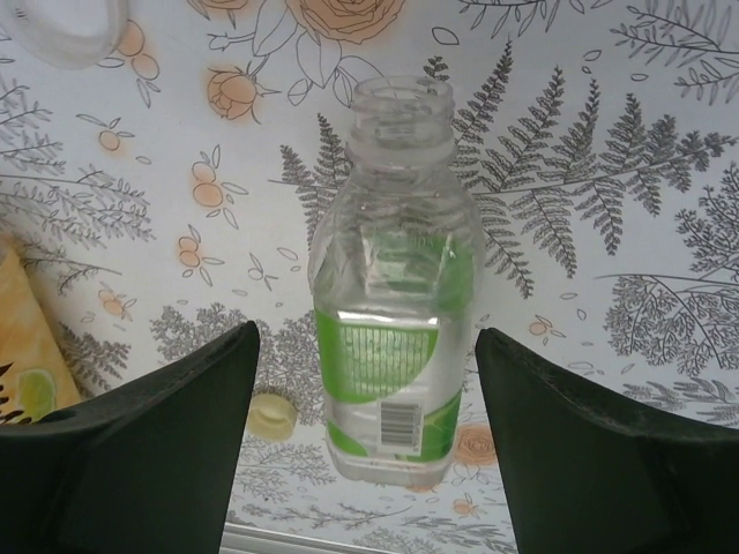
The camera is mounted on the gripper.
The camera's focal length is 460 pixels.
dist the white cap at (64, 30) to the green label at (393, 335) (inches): 6.1
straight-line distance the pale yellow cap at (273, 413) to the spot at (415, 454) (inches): 4.6
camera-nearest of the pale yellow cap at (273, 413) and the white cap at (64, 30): white cap
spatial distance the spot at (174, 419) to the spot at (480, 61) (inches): 5.3
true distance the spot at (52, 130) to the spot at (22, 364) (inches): 4.4
